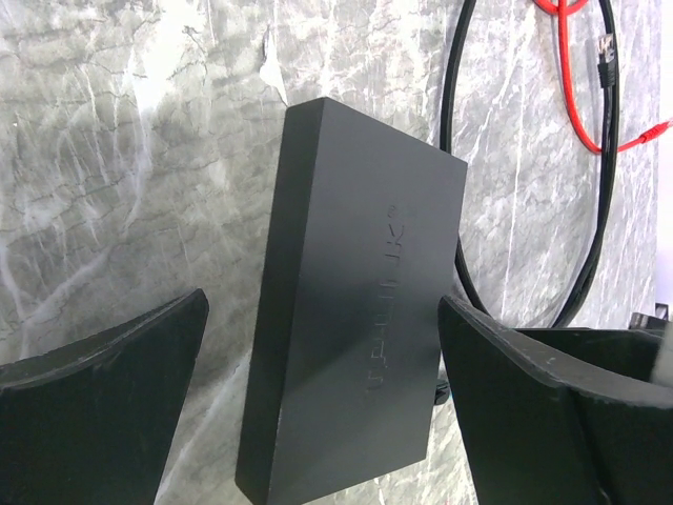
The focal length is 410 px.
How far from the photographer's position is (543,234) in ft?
1.120

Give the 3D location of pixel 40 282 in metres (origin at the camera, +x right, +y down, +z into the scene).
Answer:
(-0.088, 0.008, 0.121)

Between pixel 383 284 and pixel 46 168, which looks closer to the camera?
pixel 46 168

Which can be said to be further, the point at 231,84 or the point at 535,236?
the point at 535,236

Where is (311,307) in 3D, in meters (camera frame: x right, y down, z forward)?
(-0.009, 0.020, 0.157)

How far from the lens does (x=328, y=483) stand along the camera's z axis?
177mm

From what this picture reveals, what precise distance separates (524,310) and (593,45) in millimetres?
258

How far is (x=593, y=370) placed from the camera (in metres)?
0.083

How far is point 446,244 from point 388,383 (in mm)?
74

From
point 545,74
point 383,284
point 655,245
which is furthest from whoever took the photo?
point 655,245

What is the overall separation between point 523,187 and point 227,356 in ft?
0.832

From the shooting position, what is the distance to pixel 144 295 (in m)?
0.141

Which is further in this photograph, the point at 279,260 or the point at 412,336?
the point at 412,336

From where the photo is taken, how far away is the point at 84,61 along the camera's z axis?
0.404 feet

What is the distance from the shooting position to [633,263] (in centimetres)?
53.0

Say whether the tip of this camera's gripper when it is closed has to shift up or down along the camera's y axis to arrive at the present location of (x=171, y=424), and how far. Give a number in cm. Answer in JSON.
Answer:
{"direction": "down", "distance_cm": 3.3}

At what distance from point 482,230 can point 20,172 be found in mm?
249

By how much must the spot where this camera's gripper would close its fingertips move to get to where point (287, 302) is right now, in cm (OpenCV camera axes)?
(-1.2, 0.0, 0.5)

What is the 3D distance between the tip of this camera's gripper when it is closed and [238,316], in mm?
37

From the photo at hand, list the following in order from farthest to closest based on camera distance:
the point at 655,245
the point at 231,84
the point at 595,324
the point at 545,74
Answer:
the point at 655,245
the point at 595,324
the point at 545,74
the point at 231,84

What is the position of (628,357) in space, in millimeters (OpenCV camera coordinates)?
(105, 36, 145)

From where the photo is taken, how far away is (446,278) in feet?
0.687

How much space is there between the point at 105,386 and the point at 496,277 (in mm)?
268

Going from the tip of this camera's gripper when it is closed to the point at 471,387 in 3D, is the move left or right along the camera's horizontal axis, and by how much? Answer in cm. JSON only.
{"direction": "right", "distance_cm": 4.3}

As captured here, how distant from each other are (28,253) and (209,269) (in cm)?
5.6

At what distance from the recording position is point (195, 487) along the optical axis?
0.160 meters

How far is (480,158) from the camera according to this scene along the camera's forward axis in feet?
0.882
